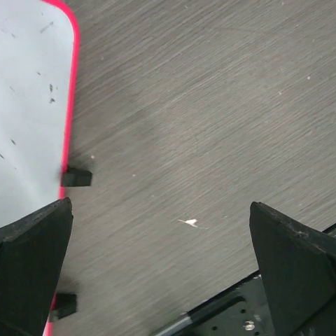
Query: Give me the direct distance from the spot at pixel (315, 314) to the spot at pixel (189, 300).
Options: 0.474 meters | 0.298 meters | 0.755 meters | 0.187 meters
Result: 0.298 meters
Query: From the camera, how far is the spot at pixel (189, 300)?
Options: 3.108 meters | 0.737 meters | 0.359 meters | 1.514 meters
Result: 0.359 meters
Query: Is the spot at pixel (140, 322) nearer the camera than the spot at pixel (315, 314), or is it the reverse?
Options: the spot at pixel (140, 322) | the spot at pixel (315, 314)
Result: the spot at pixel (315, 314)
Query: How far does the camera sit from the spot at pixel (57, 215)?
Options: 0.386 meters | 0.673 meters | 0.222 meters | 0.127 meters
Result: 0.127 meters
